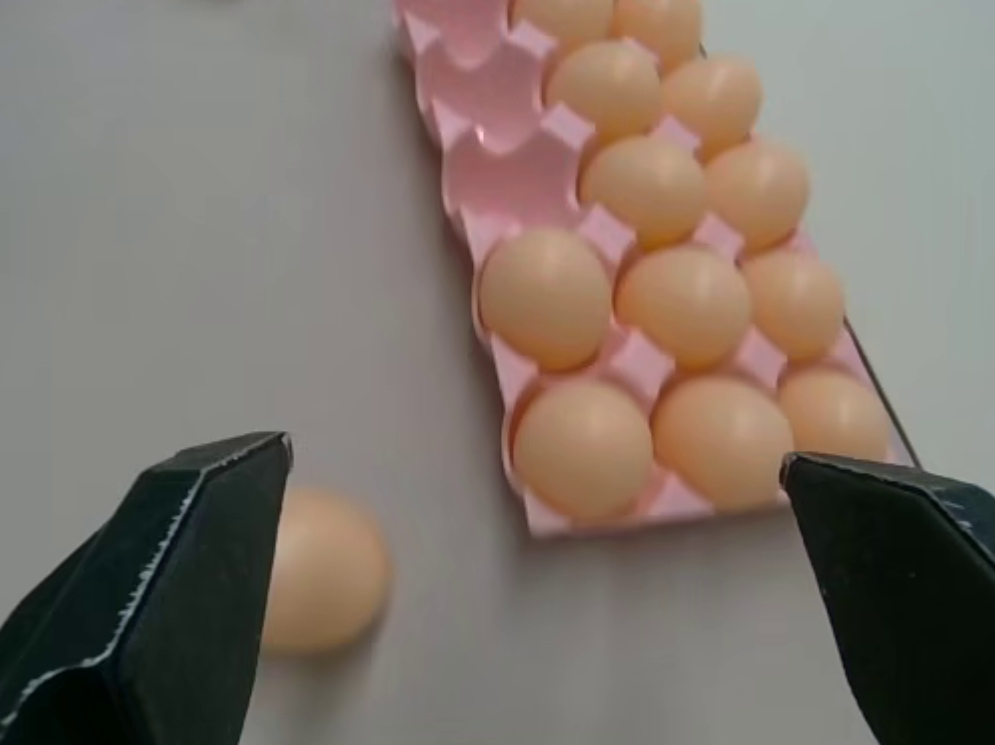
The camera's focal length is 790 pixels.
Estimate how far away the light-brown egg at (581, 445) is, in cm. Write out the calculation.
Actual span ≈ 3.7 cm
Endpoints: (528, 410), (644, 487)
Span in the image = √((644 − 528)² + (487 − 410)²) = 139 px
Depth = focal length × actual span / span in the image = 790 × 3.7 / 139 = 21.0 cm
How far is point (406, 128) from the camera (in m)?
0.292
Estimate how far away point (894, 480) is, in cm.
7.7
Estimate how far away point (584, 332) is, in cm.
22.6
